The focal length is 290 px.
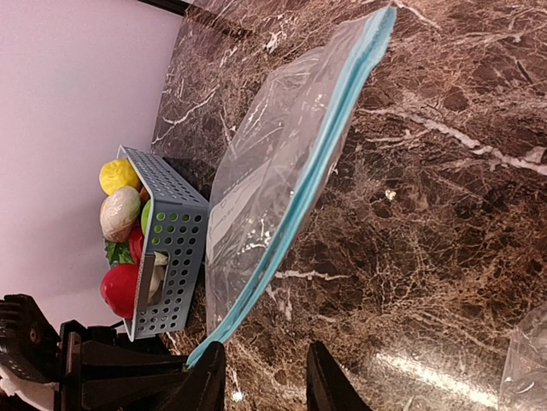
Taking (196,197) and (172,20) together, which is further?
(172,20)

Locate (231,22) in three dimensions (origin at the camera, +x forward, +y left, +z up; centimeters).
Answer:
(38.4, 5.2, 27.9)

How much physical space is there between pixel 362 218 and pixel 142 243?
11.52 inches

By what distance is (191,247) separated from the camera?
0.338 meters

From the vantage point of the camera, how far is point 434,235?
6.00 inches

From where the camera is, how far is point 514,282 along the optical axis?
0.111 meters

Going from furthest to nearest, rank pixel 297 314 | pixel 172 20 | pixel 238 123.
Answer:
pixel 172 20 → pixel 238 123 → pixel 297 314

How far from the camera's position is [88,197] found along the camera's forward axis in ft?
1.874

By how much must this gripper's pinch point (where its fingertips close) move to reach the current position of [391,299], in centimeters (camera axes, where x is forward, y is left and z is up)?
(7.5, -8.0, -0.7)

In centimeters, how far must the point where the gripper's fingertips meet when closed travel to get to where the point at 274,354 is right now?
17.2

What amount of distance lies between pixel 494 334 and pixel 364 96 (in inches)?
7.10

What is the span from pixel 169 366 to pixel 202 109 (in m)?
0.348

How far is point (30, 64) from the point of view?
441 mm

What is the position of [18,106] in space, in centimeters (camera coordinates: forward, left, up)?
(44.4, 52.6, 21.2)

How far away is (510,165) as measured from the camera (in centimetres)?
11.9

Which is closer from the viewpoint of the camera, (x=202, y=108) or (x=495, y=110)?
(x=495, y=110)

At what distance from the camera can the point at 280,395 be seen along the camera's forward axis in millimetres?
231

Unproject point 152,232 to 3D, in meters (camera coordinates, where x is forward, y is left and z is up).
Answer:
(0.295, 0.120, -0.028)

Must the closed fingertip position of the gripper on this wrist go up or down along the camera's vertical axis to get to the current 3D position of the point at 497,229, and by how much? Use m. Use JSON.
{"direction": "up", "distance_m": 0.040}

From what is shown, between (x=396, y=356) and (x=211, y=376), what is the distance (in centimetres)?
14.0

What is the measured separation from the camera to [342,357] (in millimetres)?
190

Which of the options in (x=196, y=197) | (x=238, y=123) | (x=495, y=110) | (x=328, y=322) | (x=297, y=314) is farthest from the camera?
(x=196, y=197)

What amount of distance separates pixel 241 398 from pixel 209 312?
0.107 metres

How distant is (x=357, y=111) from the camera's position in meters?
0.203

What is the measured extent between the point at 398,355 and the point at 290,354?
10.2 cm

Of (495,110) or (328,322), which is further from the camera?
(328,322)

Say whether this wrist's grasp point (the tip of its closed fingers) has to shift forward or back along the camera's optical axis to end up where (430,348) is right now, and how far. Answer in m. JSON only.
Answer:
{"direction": "forward", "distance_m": 0.049}
